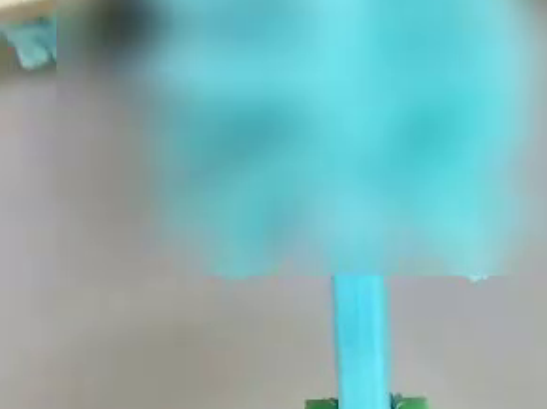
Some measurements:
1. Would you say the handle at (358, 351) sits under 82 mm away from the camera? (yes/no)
No
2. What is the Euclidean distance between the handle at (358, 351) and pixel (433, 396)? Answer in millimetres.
292 mm
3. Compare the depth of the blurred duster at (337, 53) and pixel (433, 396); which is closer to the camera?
The blurred duster at (337, 53)
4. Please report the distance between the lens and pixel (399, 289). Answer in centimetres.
38 cm
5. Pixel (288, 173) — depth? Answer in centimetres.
10 cm
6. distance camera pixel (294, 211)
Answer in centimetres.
10 cm
